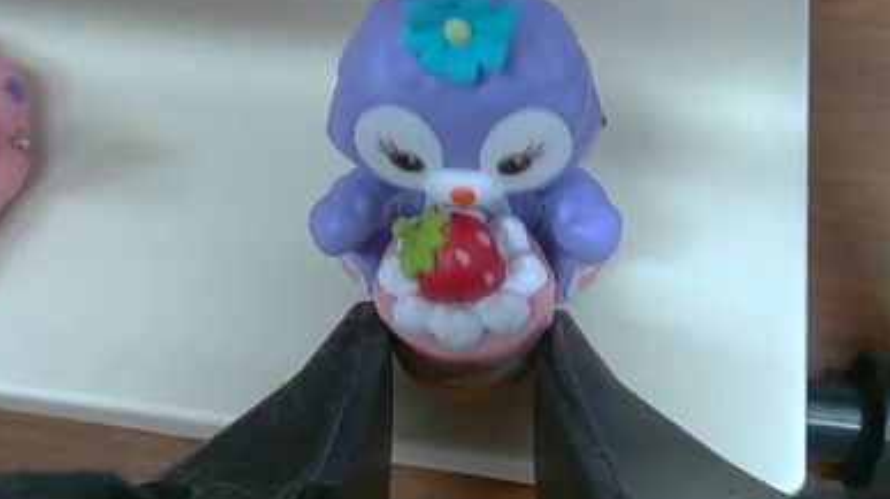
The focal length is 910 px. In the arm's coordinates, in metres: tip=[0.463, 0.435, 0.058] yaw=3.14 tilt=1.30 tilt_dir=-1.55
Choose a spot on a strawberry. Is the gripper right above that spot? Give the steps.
Strawberry: pixel (463, 260)
Where the gripper would land: (462, 327)
Error right in the picture ≈ 0.004 m
Error up in the picture ≈ -0.001 m
Picture right, in the arm's axes = (cos(yaw), sin(yaw)) = (cos(3.14), sin(3.14)) = (-1.000, 0.002)
Picture up, in the arm's axes = (-sin(yaw), cos(yaw)) = (-0.002, -1.000)
Move = error right × picture right + error up × picture up = 0.004 × (-1.000, 0.002) + (-0.001) × (-0.002, -1.000) = (-0.004, 0.001) m
New position = tip + move = (0.463, 0.435) + (-0.004, 0.001) = (0.459, 0.436) m
Length of the move = √((-0.004)² + 0.001²) = 0.004 m
Lined up (within 0.02 m)? 0.004 < 0.02, so yes
